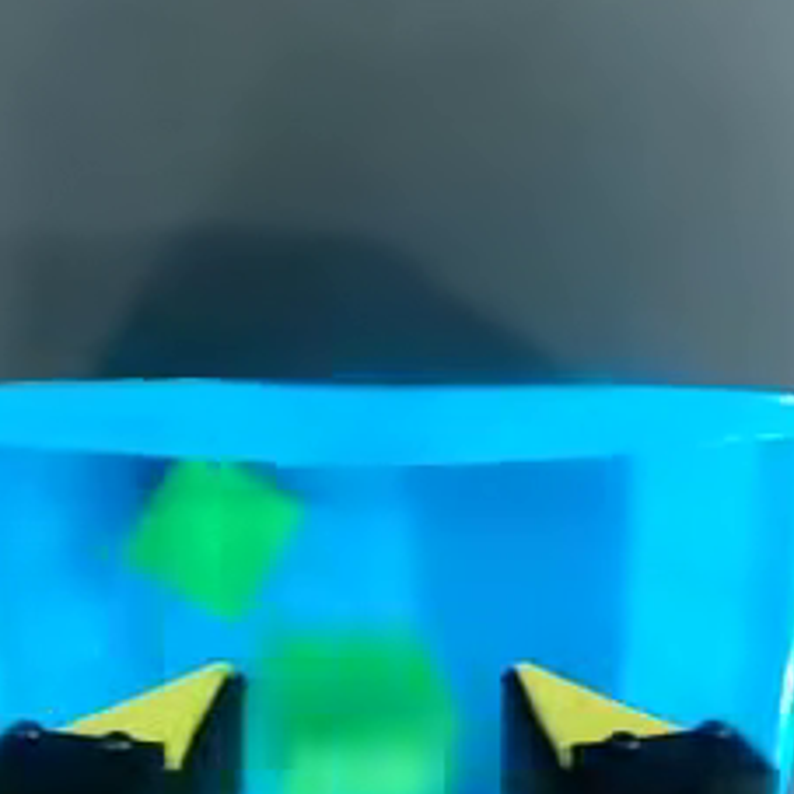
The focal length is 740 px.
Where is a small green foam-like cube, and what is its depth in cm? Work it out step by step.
Position in the image: (215, 529)
Edge pixels: (151, 496), (272, 566)
Apparent span = sqrt((272 - 151)**2 + (566 - 496)**2) = 140 px
True span ~ 3.4 cm
Distance from the camera = focal length * true span / apparent span = 740 * 3.4 / 140 = 18.0 cm
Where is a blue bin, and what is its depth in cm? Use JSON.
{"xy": [610, 536], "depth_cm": 19.6}
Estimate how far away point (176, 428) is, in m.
0.11
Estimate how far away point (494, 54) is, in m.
0.19
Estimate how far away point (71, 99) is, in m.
0.17
